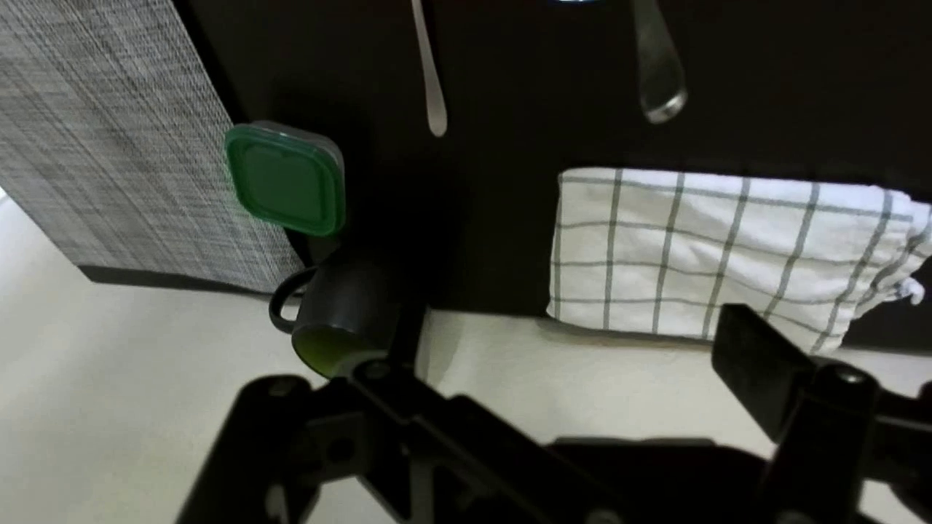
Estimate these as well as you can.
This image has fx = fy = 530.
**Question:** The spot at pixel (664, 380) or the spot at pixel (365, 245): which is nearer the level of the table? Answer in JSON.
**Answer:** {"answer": "spot at pixel (365, 245)"}

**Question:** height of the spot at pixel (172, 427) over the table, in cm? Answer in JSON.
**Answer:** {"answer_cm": 16.2}

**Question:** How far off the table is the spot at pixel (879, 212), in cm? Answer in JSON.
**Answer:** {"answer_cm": 1.8}

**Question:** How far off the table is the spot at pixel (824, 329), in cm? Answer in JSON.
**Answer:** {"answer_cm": 3.0}

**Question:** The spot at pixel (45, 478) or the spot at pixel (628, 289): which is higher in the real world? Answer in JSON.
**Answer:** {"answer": "spot at pixel (45, 478)"}

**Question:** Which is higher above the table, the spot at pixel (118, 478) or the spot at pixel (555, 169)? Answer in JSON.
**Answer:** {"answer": "spot at pixel (118, 478)"}

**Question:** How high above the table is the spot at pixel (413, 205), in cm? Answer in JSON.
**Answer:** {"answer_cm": 0.0}

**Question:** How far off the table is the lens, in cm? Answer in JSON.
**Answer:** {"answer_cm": 30.8}

